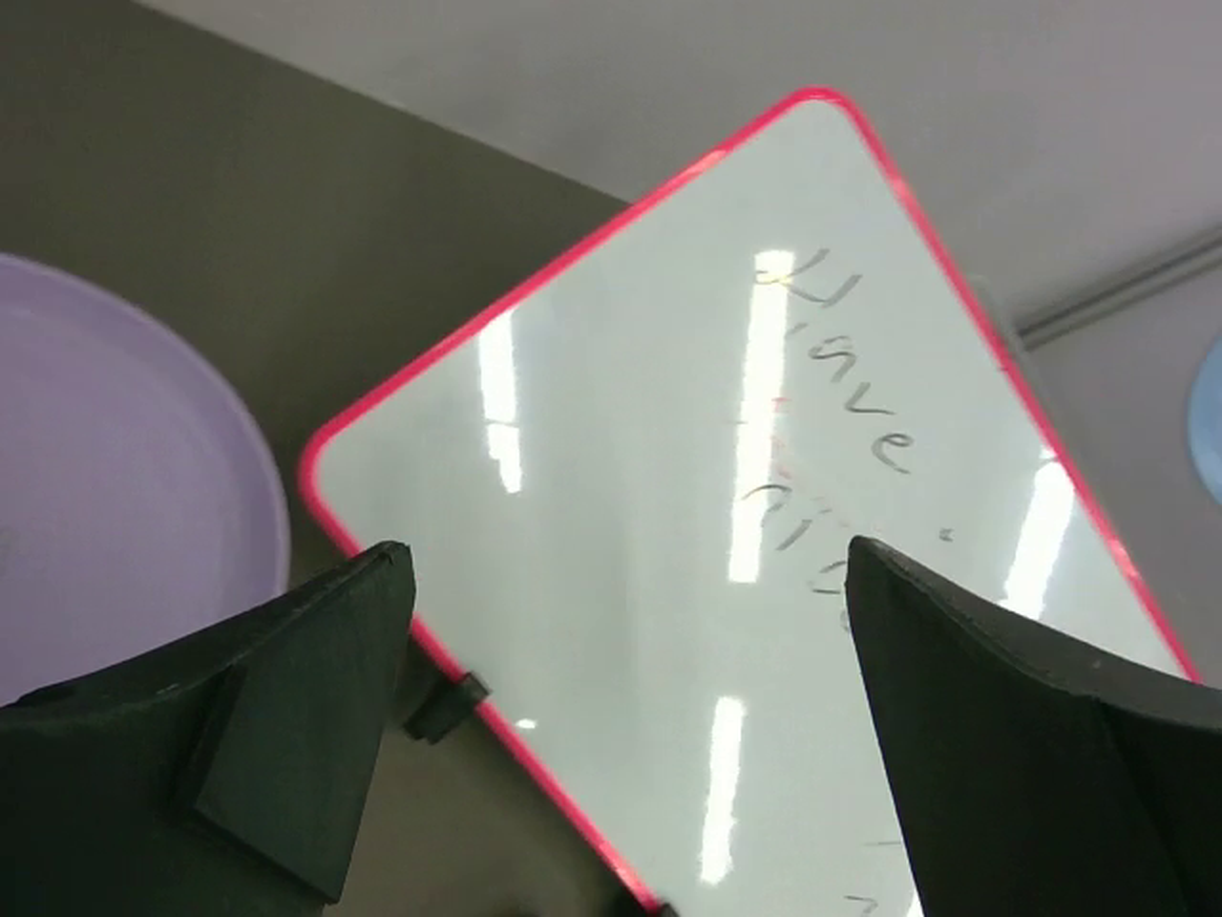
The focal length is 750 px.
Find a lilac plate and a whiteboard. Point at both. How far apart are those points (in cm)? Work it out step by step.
Lilac plate: pixel (142, 497), depth ≈ 26.4 cm
Whiteboard: pixel (631, 472), depth ≈ 32.4 cm
Gap in the image plane ≈ 17.6 cm
Depth gap = 32.4 - 26.4 = 6.0 cm
Distance = sqrt(gap in the image plane^2 + depth gap^2) = sqrt(17.6^2 + 6.0^2) = 18.6 cm
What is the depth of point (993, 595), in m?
0.370
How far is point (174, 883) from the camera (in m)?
0.075
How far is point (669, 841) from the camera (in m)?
0.337
